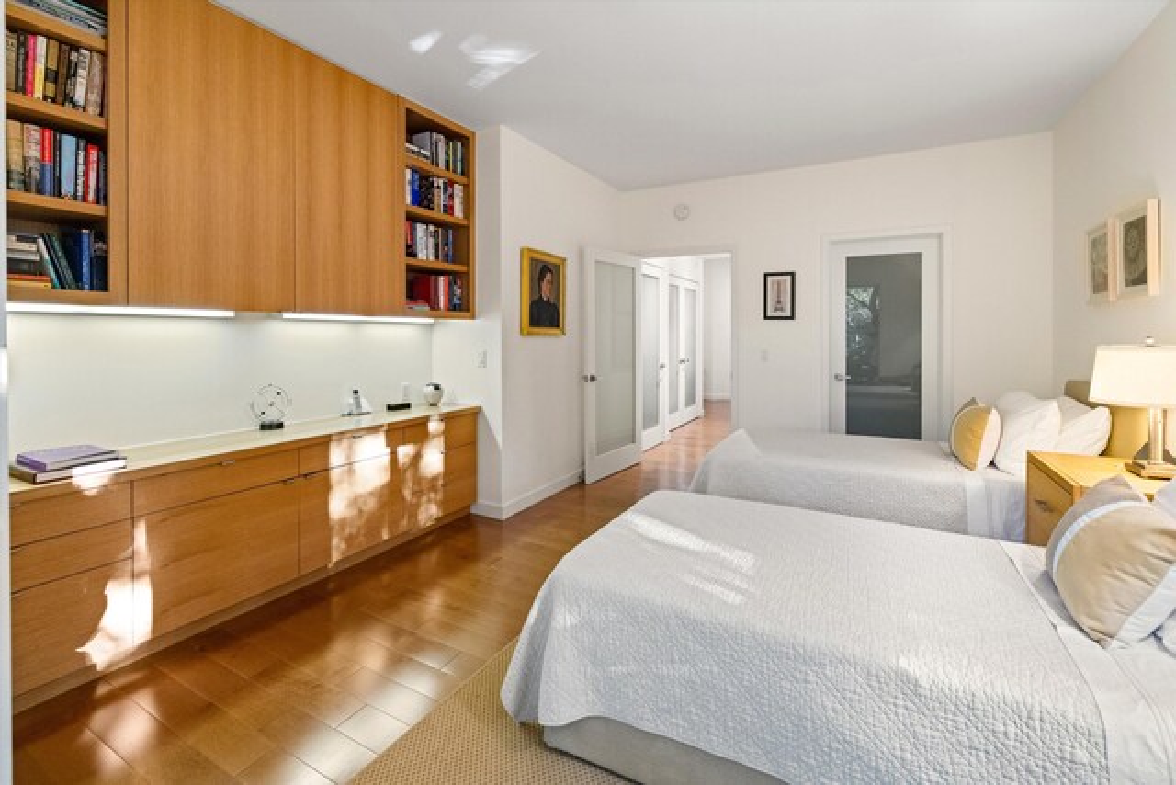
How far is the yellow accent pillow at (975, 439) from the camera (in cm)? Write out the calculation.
Edges: (974, 398), (974, 470)
Actual size ~ 39.1 cm
Size in the image = 470 - 398 = 72 px
Focal length ~ 570 px
Distance from the camera = focal length * actual size / size in the image = 570 * 39.1 / 72 = 309.5 cm
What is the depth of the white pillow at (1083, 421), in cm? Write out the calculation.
Edges: (1068, 395), (1068, 453)
Actual size ~ 27.6 cm
Size in the image = 453 - 395 = 58 px
Distance from the camera = focal length * actual size / size in the image = 570 * 27.6 / 58 = 271.2 cm
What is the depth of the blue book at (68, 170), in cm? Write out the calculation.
Edges: (68, 134), (68, 198)
Actual size ~ 24.4 cm
Size in the image = 198 - 134 = 64 px
Distance from the camera = focal length * actual size / size in the image = 570 * 24.4 / 64 = 217.3 cm
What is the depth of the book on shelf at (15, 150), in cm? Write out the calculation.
Edges: (13, 120), (15, 189)
Actual size ~ 25.0 cm
Size in the image = sqrt((15 - 13)**2 + (189 - 120)**2) = 69 px
Distance from the camera = focal length * actual size / size in the image = 570 * 25.0 / 69 = 206.5 cm
